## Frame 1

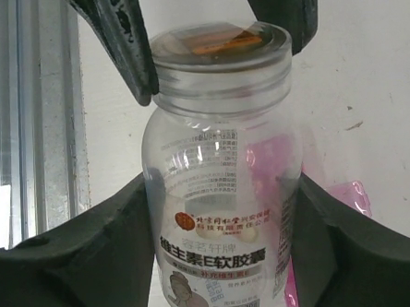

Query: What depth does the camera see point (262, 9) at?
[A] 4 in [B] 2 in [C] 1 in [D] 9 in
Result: A
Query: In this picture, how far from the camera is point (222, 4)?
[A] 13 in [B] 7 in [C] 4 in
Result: A
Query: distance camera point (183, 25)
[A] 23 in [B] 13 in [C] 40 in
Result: B
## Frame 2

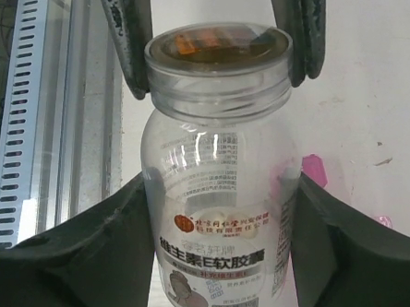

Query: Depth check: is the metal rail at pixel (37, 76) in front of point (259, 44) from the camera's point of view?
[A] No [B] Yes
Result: A
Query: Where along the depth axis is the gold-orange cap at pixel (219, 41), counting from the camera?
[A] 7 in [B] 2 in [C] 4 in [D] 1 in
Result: C
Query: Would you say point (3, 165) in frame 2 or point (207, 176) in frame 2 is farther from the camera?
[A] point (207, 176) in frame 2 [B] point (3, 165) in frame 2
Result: B
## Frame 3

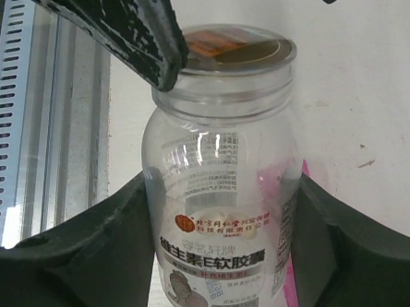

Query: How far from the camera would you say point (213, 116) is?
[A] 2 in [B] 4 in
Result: B
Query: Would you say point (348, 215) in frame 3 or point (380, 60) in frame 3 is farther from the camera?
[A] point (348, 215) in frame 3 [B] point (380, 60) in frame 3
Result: B
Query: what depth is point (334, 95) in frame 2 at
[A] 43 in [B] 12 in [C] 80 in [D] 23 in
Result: B
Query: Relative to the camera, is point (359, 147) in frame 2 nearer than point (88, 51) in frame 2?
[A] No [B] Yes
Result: B
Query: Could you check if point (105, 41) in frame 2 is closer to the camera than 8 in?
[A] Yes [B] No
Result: B
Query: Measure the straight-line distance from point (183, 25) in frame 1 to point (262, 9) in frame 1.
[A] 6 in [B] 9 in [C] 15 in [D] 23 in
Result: B
